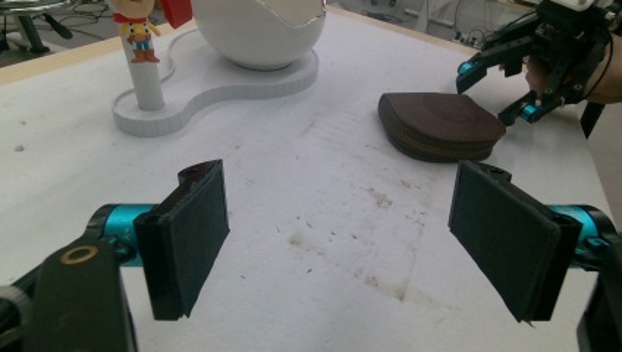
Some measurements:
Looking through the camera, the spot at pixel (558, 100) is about 12.3 inches away.
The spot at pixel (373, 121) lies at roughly 12.6 inches from the camera.
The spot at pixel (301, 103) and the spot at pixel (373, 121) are 3.0 inches apart.
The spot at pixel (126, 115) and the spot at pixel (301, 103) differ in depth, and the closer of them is the spot at pixel (126, 115).
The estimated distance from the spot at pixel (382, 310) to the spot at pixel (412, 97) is 8.4 inches.
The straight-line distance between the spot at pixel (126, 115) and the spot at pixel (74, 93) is 3.2 inches.
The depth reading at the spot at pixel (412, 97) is 12.2 inches.
